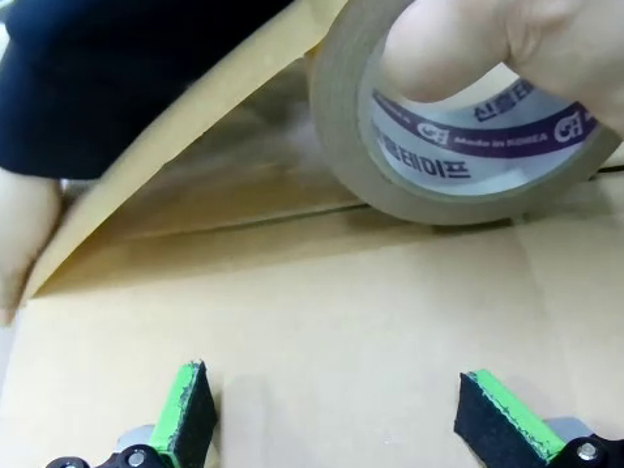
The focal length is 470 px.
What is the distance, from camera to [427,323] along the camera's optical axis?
0.508 feet

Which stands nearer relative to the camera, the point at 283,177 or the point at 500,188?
the point at 500,188

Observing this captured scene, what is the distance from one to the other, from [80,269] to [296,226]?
0.335ft

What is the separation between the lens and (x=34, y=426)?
0.510 feet

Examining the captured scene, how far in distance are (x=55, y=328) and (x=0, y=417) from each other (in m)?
0.047

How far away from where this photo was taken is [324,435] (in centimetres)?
13.9

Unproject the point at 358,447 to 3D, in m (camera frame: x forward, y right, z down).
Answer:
(0.134, 0.014, 0.065)

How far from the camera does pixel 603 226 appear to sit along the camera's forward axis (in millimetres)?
159

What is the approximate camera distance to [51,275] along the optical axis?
0.661 ft

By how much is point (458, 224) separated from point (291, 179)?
0.076m

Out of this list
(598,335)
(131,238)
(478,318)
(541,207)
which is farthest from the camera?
(131,238)

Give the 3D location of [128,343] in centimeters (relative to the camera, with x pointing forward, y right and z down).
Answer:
(17.3, -7.1, 4.2)

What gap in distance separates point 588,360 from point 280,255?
0.116 meters

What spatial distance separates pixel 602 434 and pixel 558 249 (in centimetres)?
7.1

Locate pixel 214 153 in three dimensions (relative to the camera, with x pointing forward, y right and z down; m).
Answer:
(0.230, -0.048, -0.040)

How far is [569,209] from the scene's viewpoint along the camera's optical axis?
0.171 m

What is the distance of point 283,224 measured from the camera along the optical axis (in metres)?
0.193

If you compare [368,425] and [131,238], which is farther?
[131,238]

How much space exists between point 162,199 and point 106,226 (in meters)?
0.031

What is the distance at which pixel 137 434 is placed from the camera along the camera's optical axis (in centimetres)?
10.8

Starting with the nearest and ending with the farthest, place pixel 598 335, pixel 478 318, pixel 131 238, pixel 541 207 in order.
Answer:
pixel 598 335, pixel 478 318, pixel 541 207, pixel 131 238

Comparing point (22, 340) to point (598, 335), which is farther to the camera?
point (22, 340)

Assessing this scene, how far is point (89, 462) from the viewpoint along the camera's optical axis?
0.145 m
